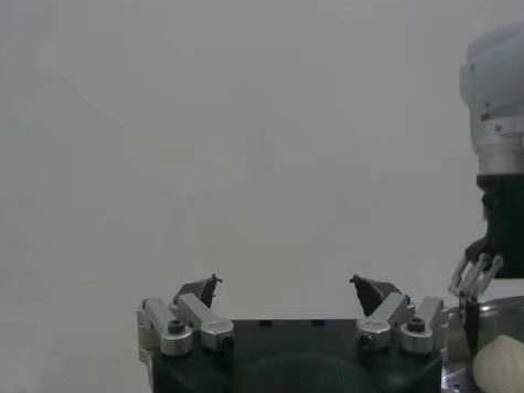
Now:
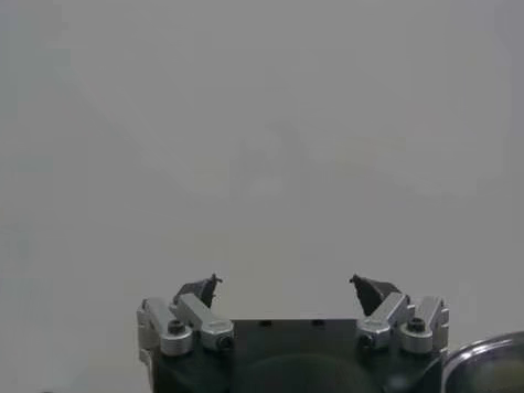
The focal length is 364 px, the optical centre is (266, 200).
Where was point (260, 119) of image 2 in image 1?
[225, 116]
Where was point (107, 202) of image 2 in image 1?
[74, 201]
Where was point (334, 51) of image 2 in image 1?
[294, 50]
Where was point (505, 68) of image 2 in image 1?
[451, 66]
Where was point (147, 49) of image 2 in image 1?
[110, 47]
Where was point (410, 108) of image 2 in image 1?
[367, 104]
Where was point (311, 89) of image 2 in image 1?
[273, 87]
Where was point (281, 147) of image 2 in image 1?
[246, 142]
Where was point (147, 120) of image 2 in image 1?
[112, 119]
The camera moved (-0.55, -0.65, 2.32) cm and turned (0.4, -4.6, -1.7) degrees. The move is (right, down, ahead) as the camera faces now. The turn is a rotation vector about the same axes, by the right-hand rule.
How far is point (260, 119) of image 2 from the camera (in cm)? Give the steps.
In image 1: (225, 116)
Lens distortion: small
Corrected for the turn = (225, 116) rotated by (-0.4, 4.6, 1.7) degrees = (257, 118)
Parallax in x = 257 − 260 = -3 px, too small to triangulate
Depth by eye ≈ 56.9 cm
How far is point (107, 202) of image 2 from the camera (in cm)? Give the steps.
In image 1: (74, 201)
Lens distortion: small
Corrected for the turn = (74, 201) rotated by (-0.4, 4.6, 1.7) degrees = (110, 198)
Parallax in y = 198 − 202 = -4 px, too small to triangulate
Depth by eye ≈ 57.6 cm
